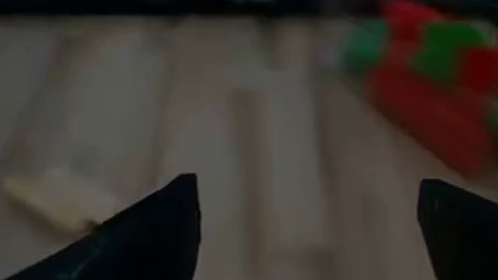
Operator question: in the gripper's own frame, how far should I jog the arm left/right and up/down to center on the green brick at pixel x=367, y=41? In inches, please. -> 3.4 in right, 1.4 in down
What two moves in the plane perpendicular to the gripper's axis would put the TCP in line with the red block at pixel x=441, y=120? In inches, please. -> 5.4 in right, 3.5 in down
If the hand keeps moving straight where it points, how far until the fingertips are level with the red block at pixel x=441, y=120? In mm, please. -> approx. 277 mm
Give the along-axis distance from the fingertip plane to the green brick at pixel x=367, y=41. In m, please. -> approx. 0.363 m
